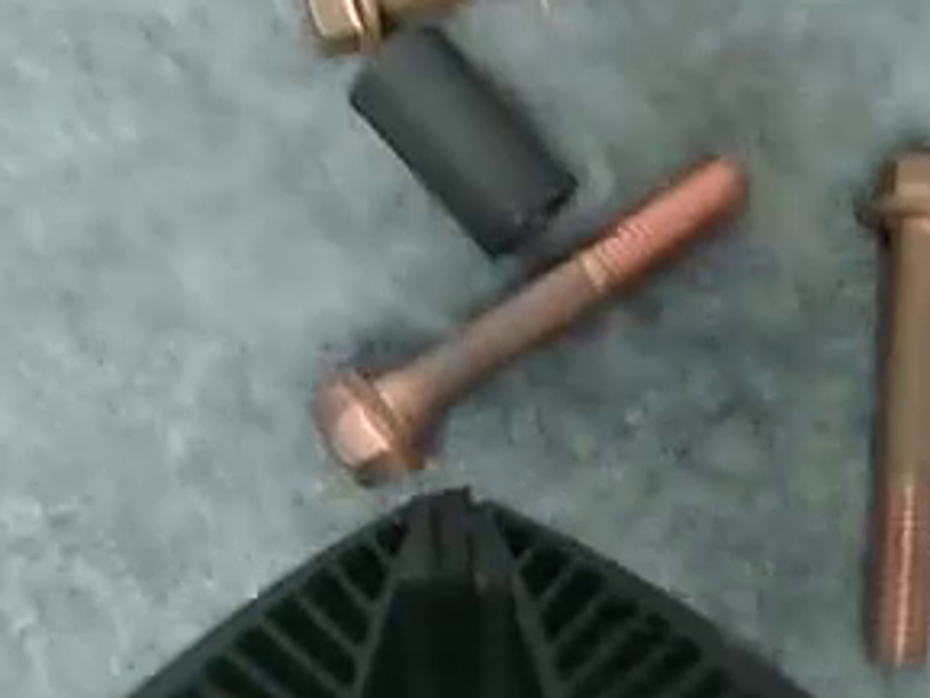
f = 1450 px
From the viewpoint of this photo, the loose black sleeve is 214 mm away.
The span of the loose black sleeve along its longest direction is 36 mm.
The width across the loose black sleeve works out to 18 mm.
